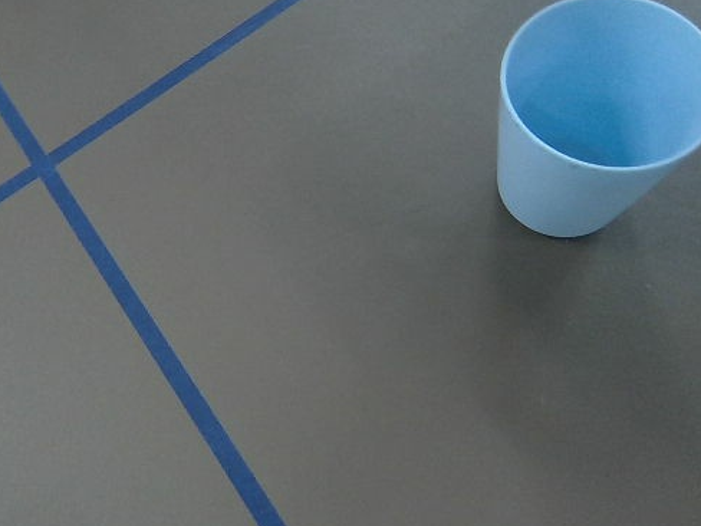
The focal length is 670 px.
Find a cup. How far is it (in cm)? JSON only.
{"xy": [614, 86], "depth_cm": 28.6}
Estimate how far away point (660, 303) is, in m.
0.293
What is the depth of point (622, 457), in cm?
27.5
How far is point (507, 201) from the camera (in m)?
0.310
